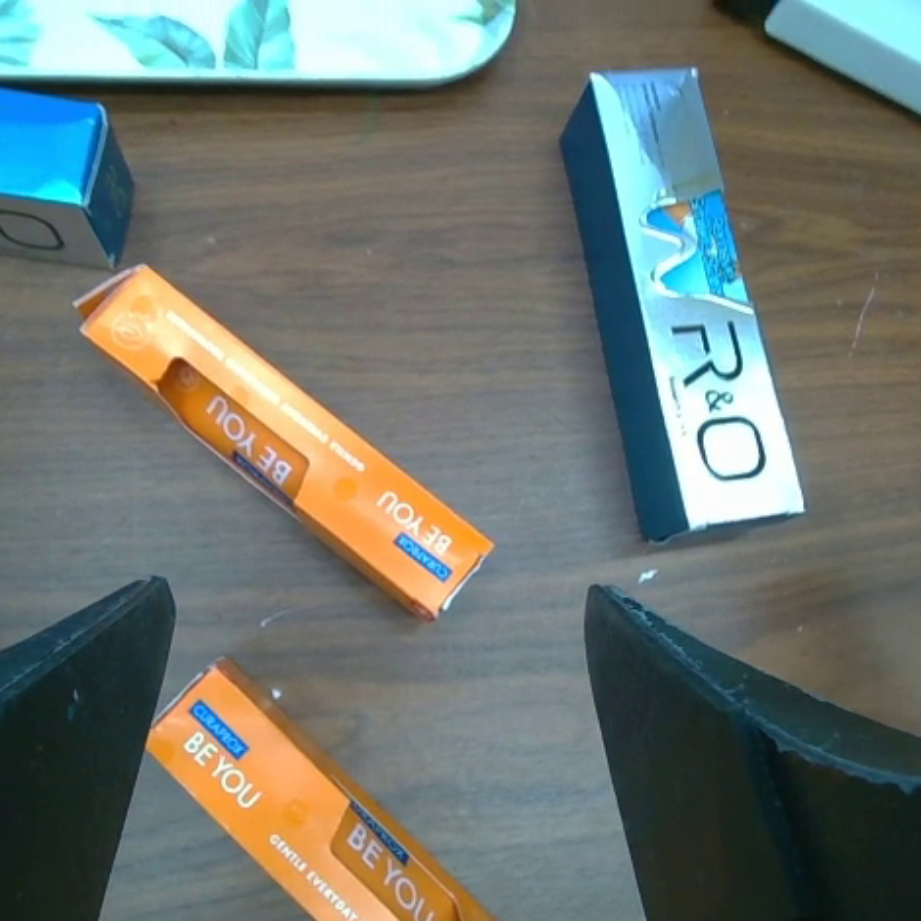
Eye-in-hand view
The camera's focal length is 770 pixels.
Operator: Longest side of the box @ <224, 392> — how long? Roughly is fine.
Robot: Roughly 17 cm.
